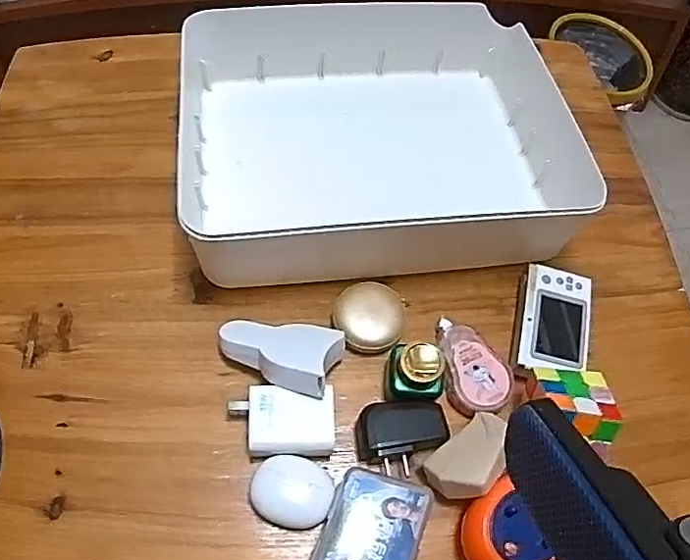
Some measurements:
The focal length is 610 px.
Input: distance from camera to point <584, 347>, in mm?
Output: 422 mm
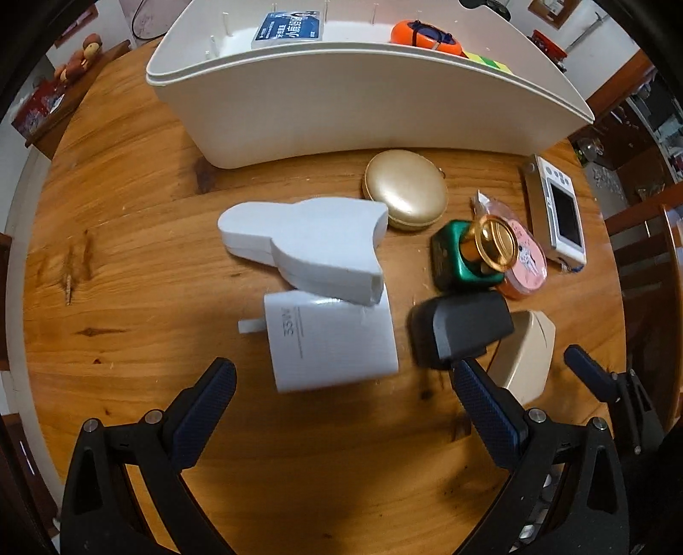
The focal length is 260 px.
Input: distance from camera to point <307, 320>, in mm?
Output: 108 mm
